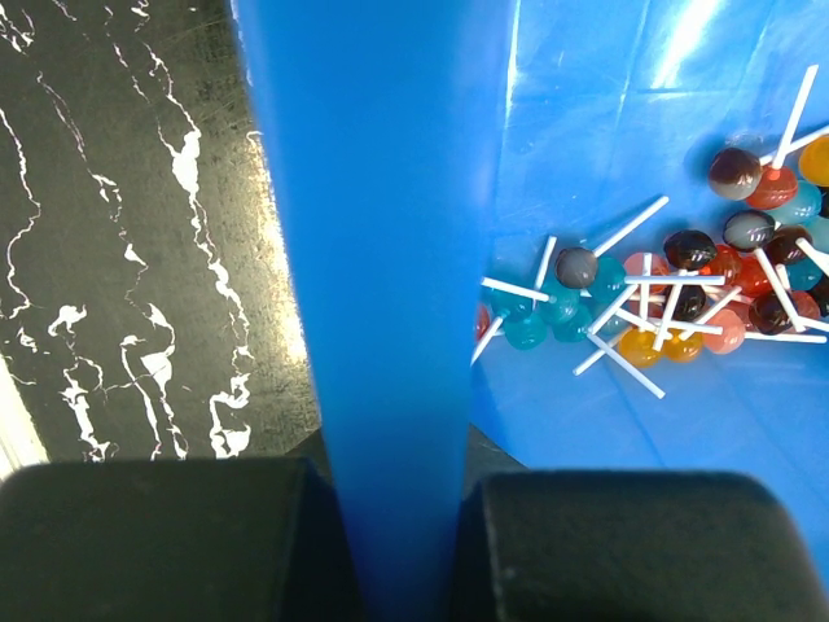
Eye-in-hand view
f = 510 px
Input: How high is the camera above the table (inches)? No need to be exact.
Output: 10
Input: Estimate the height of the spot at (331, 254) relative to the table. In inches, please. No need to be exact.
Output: 8
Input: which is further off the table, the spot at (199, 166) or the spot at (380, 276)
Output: spot at (380, 276)
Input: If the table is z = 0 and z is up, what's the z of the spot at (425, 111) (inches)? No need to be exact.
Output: 9
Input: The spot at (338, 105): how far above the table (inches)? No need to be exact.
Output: 9
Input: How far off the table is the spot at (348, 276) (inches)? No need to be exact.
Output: 8
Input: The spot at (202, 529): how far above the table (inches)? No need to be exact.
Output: 9
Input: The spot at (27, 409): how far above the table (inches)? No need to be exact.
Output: 0
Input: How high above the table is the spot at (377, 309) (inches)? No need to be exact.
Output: 8
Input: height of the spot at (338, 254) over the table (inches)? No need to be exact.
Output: 8
